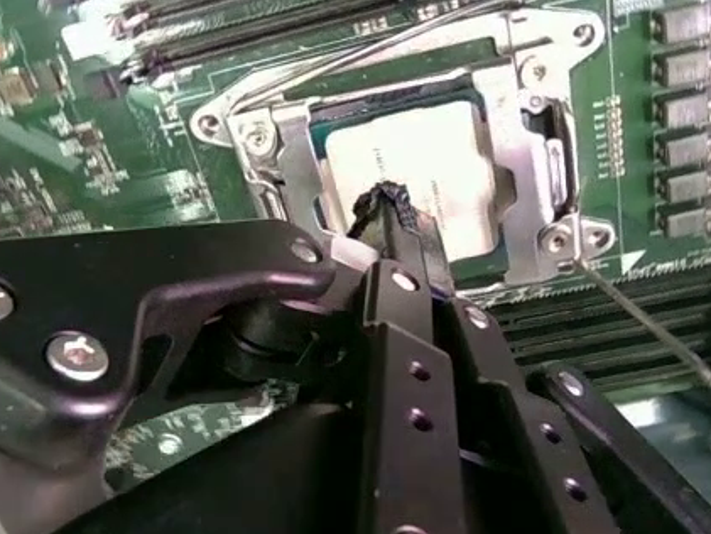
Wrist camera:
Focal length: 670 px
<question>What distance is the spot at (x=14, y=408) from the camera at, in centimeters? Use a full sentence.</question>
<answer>Seen from the camera, the spot at (x=14, y=408) lies at a depth of 6.7 cm.</answer>
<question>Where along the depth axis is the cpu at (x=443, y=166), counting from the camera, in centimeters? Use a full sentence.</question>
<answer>The z-distance from the camera to the cpu at (x=443, y=166) is 17.0 cm.</answer>
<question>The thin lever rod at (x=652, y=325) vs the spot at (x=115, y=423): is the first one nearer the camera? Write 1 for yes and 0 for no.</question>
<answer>0</answer>
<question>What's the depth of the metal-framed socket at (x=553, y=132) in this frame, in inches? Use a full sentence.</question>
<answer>Measured from the camera, the metal-framed socket at (x=553, y=132) is 6.8 in away.</answer>
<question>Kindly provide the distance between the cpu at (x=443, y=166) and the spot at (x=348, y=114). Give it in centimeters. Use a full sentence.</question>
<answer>The distance separating the cpu at (x=443, y=166) and the spot at (x=348, y=114) is roughly 2.7 cm.</answer>
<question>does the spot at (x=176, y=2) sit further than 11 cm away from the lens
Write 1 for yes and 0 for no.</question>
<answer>1</answer>
